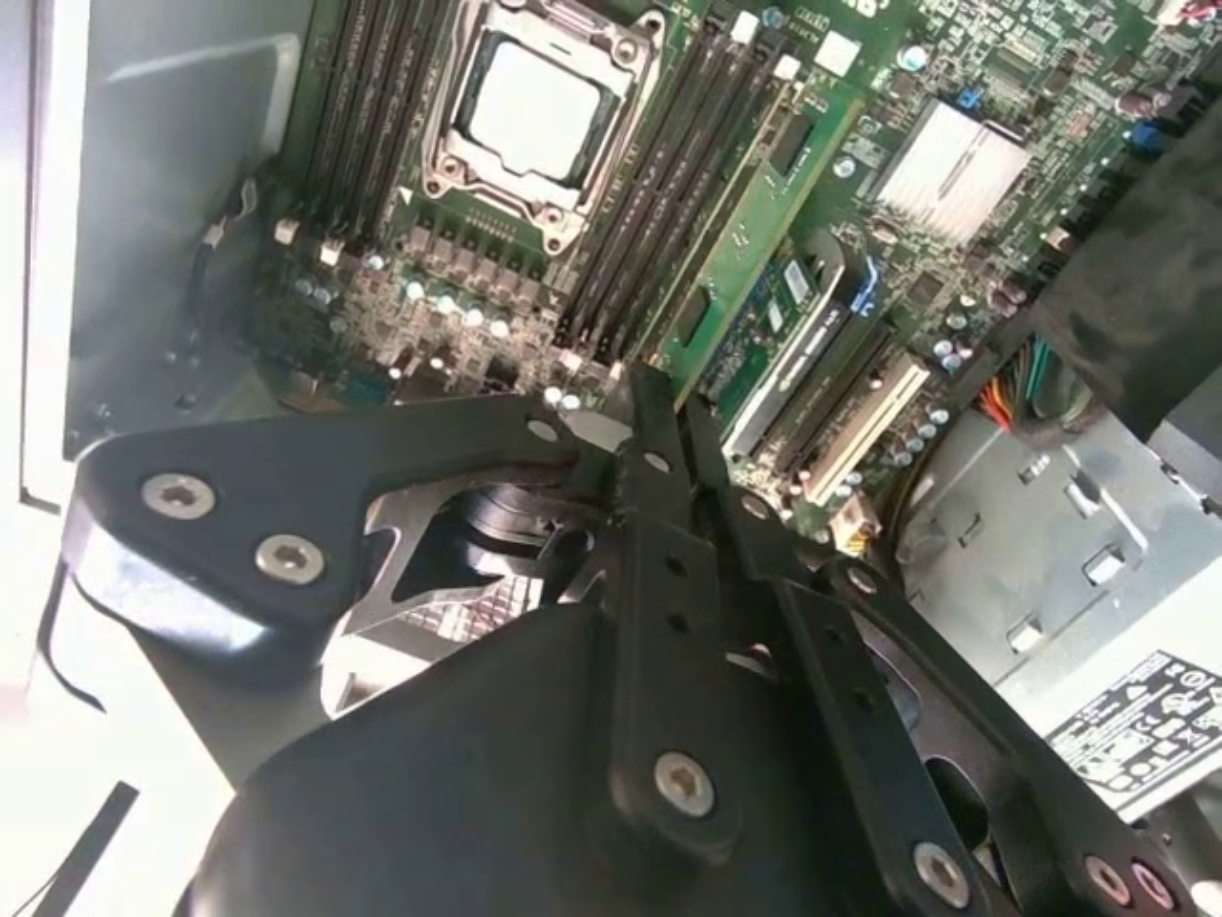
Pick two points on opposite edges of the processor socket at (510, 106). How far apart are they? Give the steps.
Physical span ≈ 7.8 cm
Opposite edges: (440, 87), (631, 140)
Span in the image = √((631 − 440)² + (140 − 87)²) = 198 px
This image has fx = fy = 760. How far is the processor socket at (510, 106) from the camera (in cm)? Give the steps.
Depth = focal length × physical span / span in the image = 760 × 7.8 / 198 = 29.9 cm
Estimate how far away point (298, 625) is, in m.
0.070
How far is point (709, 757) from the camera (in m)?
0.070
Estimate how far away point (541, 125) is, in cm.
29.7
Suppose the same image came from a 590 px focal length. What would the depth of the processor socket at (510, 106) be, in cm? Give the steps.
Depth = focal length × physical span / span in the image = 590 × 7.8 / 198 = 23.2 cm
